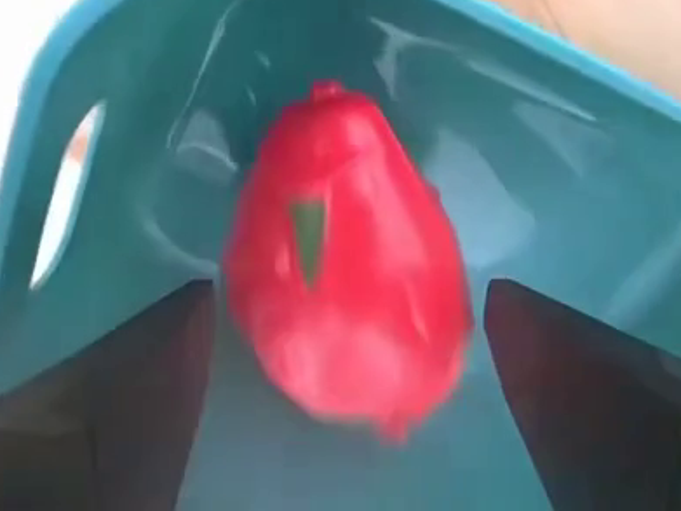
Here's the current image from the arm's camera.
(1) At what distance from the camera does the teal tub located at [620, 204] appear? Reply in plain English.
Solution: Looks like 0.138 metres.
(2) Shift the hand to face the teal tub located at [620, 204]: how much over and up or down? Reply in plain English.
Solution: Translate 0.067 metres to the right and 0.006 metres up.
